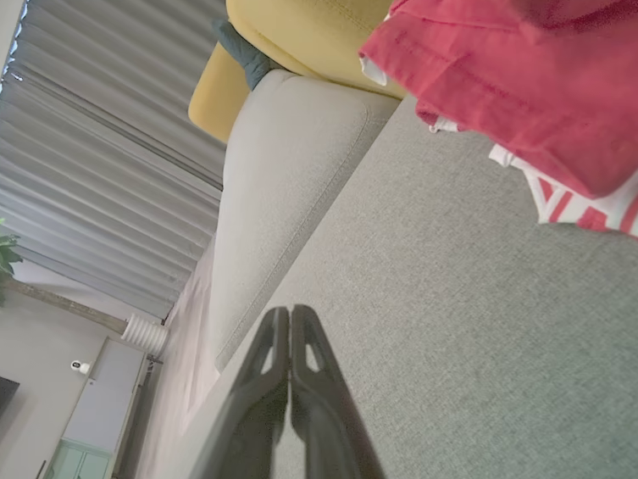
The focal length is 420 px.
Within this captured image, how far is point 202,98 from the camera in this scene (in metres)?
2.754

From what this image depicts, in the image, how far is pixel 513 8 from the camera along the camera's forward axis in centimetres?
12.9

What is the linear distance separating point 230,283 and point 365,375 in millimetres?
567

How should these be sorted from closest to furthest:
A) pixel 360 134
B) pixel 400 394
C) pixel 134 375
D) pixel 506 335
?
1. pixel 506 335
2. pixel 400 394
3. pixel 360 134
4. pixel 134 375

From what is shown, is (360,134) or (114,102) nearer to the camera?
(360,134)

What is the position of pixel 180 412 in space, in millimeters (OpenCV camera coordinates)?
(-735, 914, 2077)

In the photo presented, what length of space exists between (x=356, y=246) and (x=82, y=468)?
259.0 centimetres

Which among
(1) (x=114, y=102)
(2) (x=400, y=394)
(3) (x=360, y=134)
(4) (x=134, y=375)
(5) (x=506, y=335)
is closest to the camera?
(5) (x=506, y=335)

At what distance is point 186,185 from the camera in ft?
12.464

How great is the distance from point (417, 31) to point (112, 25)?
12.679 ft

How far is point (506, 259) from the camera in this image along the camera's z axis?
199 mm

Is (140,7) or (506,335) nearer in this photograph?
(506,335)

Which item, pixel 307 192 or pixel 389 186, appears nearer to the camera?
pixel 389 186

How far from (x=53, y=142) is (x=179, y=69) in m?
1.255

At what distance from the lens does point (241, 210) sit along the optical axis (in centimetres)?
97.5

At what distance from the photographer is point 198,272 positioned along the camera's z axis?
148.60 inches

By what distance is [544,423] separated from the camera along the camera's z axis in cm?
15.2

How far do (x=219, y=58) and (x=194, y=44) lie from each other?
1016 mm

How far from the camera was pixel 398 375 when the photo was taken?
218 mm

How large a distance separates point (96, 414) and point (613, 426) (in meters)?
2.975

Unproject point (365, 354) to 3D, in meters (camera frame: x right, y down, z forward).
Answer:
(0.028, 0.070, 0.250)

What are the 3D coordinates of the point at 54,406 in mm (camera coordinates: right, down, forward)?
(-1858, 1166, 2675)

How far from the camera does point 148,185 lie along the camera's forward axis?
148.45 inches
